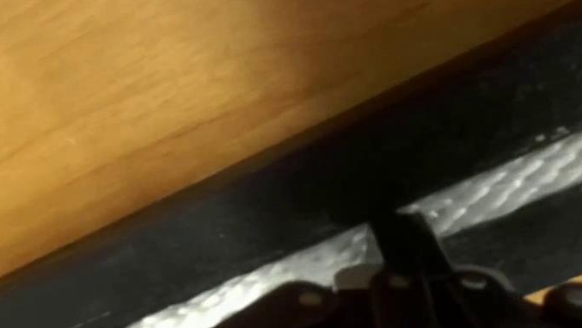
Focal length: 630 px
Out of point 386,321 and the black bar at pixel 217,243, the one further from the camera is the black bar at pixel 217,243.
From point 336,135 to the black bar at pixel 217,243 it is 4.5 cm.
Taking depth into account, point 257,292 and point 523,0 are 11.8 cm apart.
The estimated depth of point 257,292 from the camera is 18.0 cm.
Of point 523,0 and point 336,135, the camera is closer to point 336,135.
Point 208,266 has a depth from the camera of 17.8 cm.
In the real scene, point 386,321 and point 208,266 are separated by 8.1 cm, point to point.
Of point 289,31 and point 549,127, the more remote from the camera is point 289,31.
